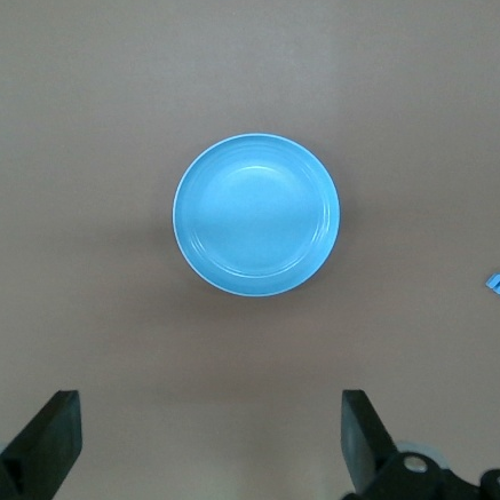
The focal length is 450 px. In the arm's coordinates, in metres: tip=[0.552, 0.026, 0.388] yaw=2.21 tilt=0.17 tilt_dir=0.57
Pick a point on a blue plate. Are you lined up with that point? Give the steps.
Blue plate: at (255, 215)
Spot straight below the gripper: (235, 204)
Offset right in the image ≈ 0.025 m
Offset up in the image ≈ -0.015 m
Image right, in the arm's axes = (cos(yaw), sin(yaw)) = (cos(2.21), sin(2.21)) = (-0.597, 0.803)
Image up, in the arm's axes = (-sin(yaw), cos(yaw)) = (-0.803, -0.597)
Move = offset right × image right + offset up × image up = 0.025 × (-0.597, 0.803) + (-0.015) × (-0.803, -0.597) = (-0.003, 0.029) m
New position = tip + move = (0.552, 0.026) + (-0.003, 0.029) = (0.549, 0.055) m
Length of the move = √((-0.003)² + 0.029²) = 0.029 m
Lined up (within 0.02 m)? 0.029 ≥ 0.02, so no
